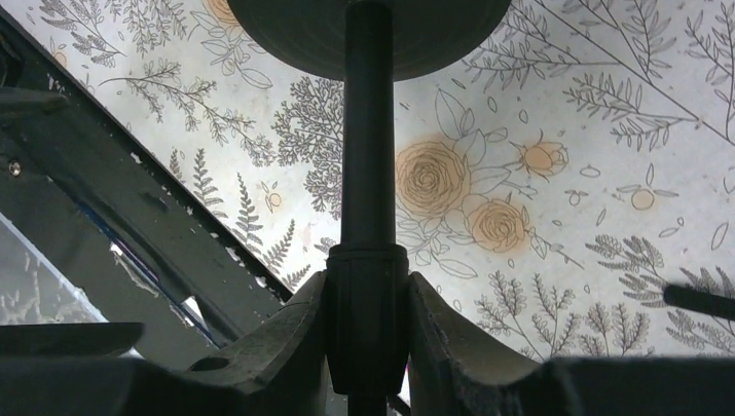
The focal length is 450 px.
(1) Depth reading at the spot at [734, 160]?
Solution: about 7.2 inches
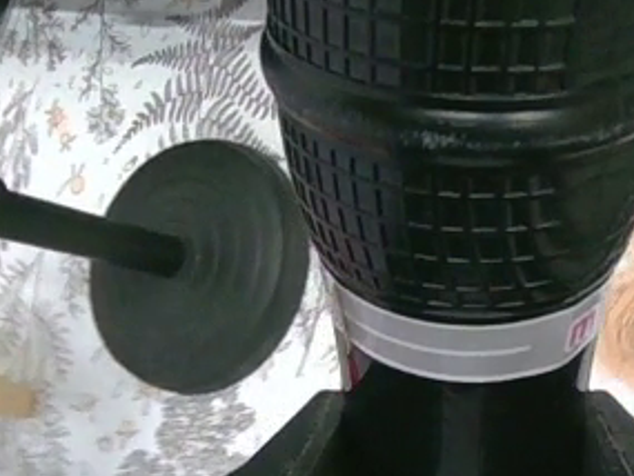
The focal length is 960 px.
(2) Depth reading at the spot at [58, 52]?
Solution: about 20.3 inches
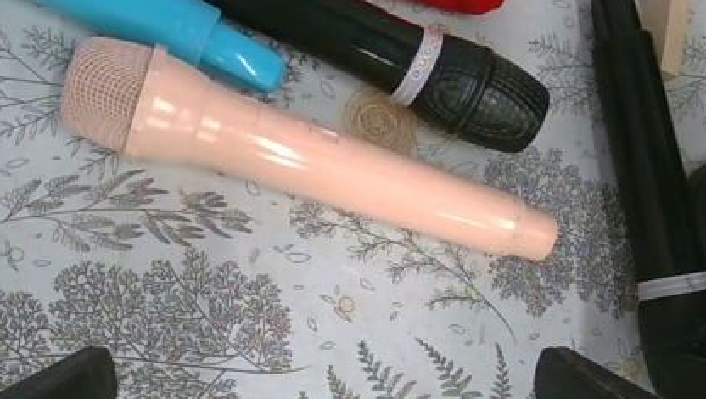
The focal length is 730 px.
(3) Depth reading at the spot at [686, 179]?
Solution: about 15.1 inches
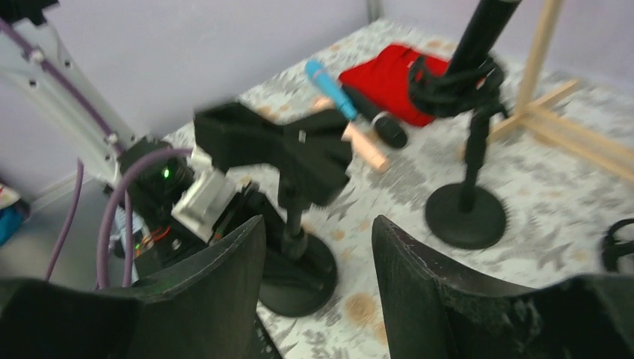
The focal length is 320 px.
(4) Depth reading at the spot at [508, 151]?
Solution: about 20.5 inches
